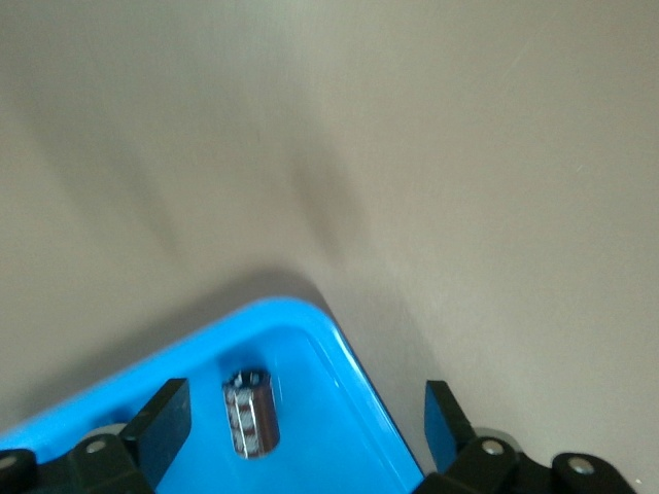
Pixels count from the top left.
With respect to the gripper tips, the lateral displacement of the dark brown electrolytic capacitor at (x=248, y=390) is 4 centimeters to the left.
